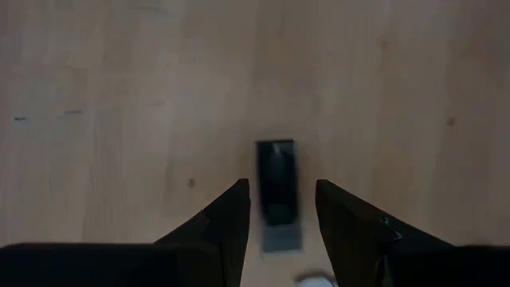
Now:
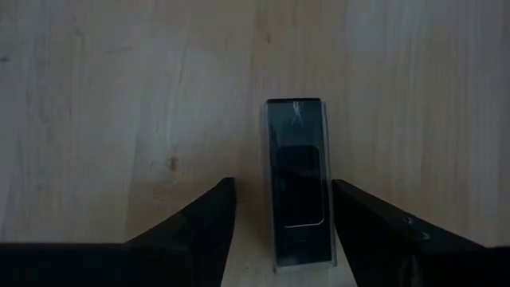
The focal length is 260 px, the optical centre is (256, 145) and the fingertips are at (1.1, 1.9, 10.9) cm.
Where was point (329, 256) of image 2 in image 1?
[298, 246]
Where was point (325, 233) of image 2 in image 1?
[295, 231]
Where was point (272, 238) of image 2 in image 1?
[260, 234]
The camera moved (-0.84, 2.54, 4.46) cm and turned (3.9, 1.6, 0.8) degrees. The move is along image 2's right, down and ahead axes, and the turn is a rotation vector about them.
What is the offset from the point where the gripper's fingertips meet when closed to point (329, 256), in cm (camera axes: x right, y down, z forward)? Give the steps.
In image 1: (298, 246)
Lens distortion: small
Without the rotation = (298, 246) rotated by (-3.9, -1.6, -0.8) degrees = (293, 266)
Parallax in x = 293 - 329 = -36 px
Pixels from centre = 293 - 256 = 37 px
Depth = (focal length · move right - pixels from centre · move ahead) / parallax = (260 · (-0.84) - 37 · 4.46) / (-36) = (-218.4 - 165.02) / (-36) = -383.42 / (-36) = 10.7 cm
Right of the camera = (x - centre x) · depth / focal length = (329 - 256) · 10.7 / 260 = 3.0 cm
Down from the camera = (y - centre y) · depth / focal length = (256 - 145) · 10.7 / 260 = 4.6 cm
Offset = (right, down, depth) - fingertips = (3.0, 4.6, 10.7) - (1.1, 1.9, 10.9) = (1.9, 2.7, -0.2) cm
Is that point where the fingertips would close? no
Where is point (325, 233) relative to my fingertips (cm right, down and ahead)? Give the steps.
In image 1: (295, 231)
Lens distortion: small
Without the rotation = (295, 231) rotated by (-3.9, -1.6, -0.8) degrees = (290, 250)
Parallax in x = 290 - 325 = -35 px
Pixels from centre = 290 - 256 = 34 px
Depth = (focal length · move right - pixels from centre · move ahead) / parallax = (260 · (-0.84) - 34 · 4.46) / (-35) = (-218.4 - 151.64) / (-35) = -370.04 / (-35) = 10.6 cm
Right of the camera = (x - centre x) · depth / focal length = (325 - 256) · 10.6 / 260 = 2.8 cm
Down from the camera = (y - centre y) · depth / focal length = (233 - 145) · 10.6 / 260 = 3.6 cm
Offset = (right, down, depth) - fingertips = (2.8, 3.6, 10.6) - (1.1, 1.9, 10.9) = (1.7, 1.7, -0.3) cm
Is that point where the fingertips would close? maybe
